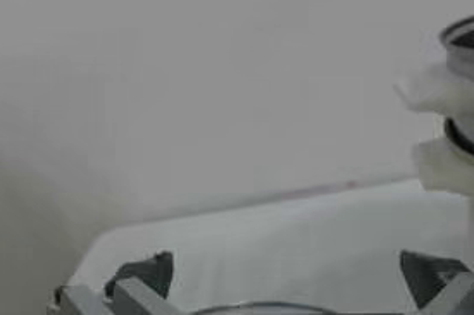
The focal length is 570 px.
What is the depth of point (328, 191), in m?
0.738
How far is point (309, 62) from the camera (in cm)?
69.6
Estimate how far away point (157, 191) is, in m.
0.750
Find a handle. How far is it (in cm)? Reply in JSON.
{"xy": [447, 172], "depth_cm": 39.3}
